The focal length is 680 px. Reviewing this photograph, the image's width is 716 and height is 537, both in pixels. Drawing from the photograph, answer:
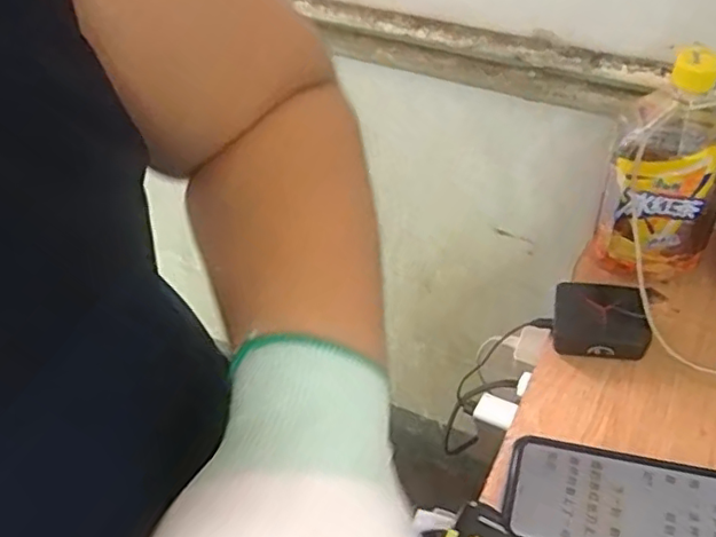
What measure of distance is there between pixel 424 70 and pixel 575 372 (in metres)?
0.31

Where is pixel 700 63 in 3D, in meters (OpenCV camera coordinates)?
(0.230, -0.138, 0.435)

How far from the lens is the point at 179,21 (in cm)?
28.4

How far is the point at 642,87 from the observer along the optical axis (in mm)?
536

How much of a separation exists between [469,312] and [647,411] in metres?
0.43

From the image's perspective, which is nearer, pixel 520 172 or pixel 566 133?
pixel 566 133

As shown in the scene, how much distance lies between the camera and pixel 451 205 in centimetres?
78.8

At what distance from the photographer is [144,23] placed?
0.27 m

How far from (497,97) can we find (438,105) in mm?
71

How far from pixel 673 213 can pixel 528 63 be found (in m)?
0.18

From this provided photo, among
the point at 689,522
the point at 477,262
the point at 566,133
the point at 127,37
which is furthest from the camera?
the point at 477,262

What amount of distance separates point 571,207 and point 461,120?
150mm

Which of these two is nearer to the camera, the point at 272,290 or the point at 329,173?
the point at 272,290

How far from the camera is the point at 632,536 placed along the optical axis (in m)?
0.42

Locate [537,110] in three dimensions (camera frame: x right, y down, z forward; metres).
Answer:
(0.163, -0.143, 0.601)

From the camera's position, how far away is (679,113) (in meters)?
0.52

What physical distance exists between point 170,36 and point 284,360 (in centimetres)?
14.0

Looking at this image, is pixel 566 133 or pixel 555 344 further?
pixel 566 133

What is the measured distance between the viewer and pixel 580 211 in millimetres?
695

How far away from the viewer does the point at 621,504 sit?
439mm

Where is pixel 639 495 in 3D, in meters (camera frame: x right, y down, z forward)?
(0.195, 0.157, 0.441)

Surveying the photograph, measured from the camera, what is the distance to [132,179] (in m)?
0.33

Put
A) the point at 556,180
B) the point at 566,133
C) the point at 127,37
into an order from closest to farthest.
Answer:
the point at 127,37
the point at 566,133
the point at 556,180
